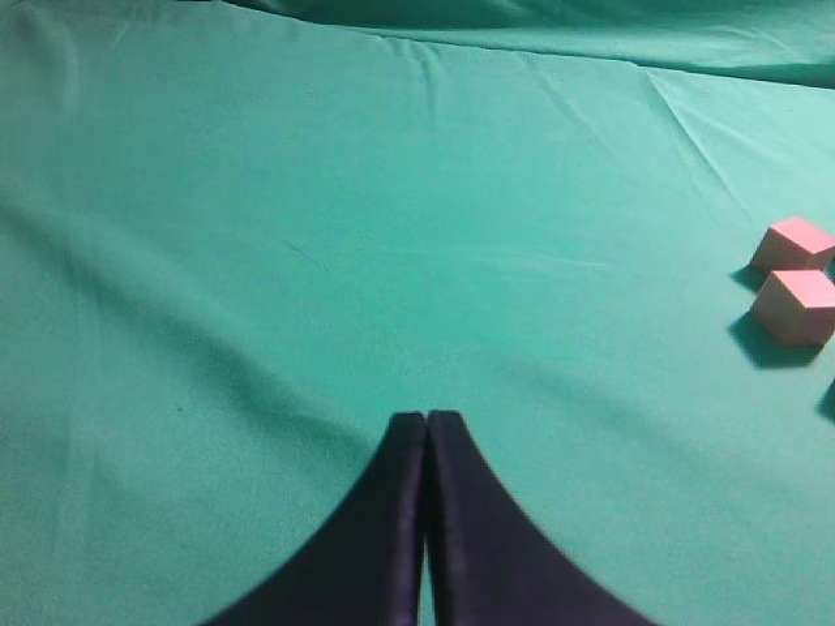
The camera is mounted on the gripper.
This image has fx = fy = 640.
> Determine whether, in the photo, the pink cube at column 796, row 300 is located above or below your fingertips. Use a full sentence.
The pink cube at column 796, row 300 appears above the fingertips in the photo.
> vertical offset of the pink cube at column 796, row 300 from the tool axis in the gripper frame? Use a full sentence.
The up/down move of the end effector in its own frame that lines it up with the pink cube at column 796, row 300 is 52 mm down.
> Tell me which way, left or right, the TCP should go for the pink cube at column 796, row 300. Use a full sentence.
From the hand's current position, the pink cube at column 796, row 300 is to the right.
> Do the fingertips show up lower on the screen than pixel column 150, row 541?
No.
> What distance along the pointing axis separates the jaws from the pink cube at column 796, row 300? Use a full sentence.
The approach-axis offset between the TCP and the pink cube at column 796, row 300 is 211 mm.
